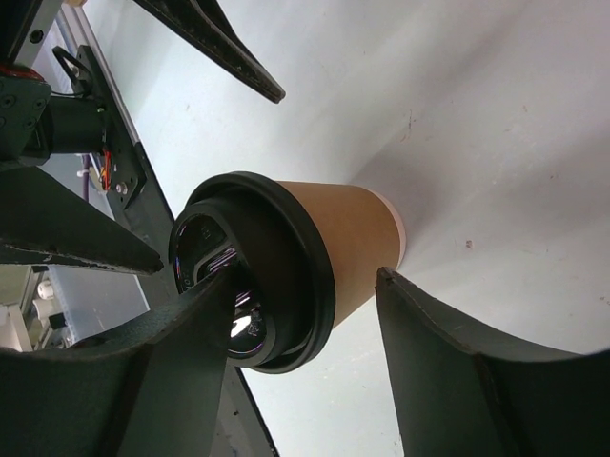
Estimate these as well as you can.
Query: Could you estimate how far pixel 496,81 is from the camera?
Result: 6.7 in
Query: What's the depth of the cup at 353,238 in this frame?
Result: 5.9 in
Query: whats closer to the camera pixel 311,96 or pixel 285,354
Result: Pixel 285,354
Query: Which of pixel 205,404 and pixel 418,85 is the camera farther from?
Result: Pixel 418,85
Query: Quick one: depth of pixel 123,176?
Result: 16.6 in
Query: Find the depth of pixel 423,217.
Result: 8.0 in
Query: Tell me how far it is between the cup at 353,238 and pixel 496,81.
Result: 4.0 in
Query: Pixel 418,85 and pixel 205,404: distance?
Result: 6.9 in
